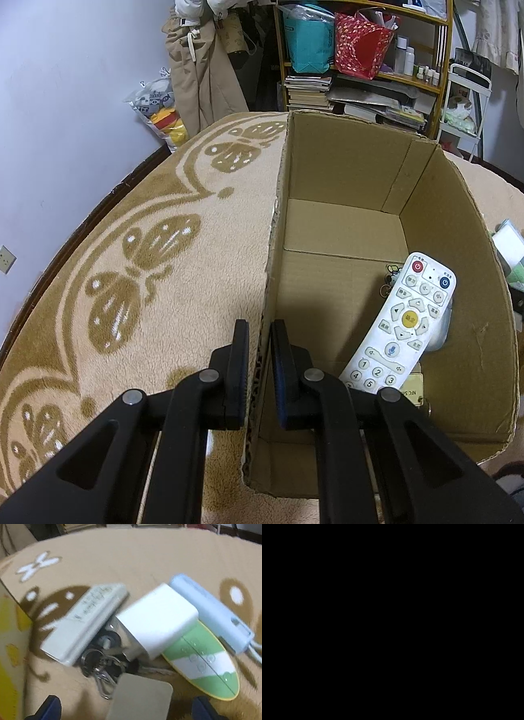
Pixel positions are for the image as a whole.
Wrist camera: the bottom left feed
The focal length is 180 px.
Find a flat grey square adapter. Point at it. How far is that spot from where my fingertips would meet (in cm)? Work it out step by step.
Where the fingertips would meet: at (126, 698), depth ≈ 12.9 cm
Flat grey square adapter: at (139, 711), depth ≈ 13.5 cm
Forward = object depth − fingertip depth = 13.5 − 12.9 = 0.6 cm
Right of the fingertips ≈ 1.0 cm
Down from the fingertips ≈ 1.3 cm
Total distance = √(forward² + right² + down²) = √(0.6² + 1.0² + 1.3²) = 1.7 cm
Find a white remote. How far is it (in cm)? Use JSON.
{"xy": [85, 621], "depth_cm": 17.3}
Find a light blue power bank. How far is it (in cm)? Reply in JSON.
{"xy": [212, 615], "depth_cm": 16.0}
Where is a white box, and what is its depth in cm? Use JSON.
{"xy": [156, 621], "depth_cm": 15.9}
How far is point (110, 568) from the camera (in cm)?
24.6
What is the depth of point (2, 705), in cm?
13.5
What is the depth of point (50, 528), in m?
0.90
